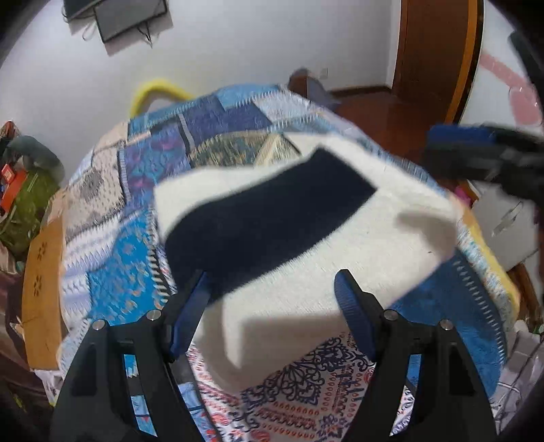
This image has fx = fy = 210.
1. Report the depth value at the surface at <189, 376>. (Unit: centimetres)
I'd say 15 centimetres.
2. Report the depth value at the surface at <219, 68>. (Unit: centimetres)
I'd say 107 centimetres.
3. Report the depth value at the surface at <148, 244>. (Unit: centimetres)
I'd say 26 centimetres.
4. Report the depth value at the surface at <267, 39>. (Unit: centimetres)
I'd say 102 centimetres.
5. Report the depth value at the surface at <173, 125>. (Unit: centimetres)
I'd say 51 centimetres.
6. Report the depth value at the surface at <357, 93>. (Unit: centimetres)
I'd say 164 centimetres.
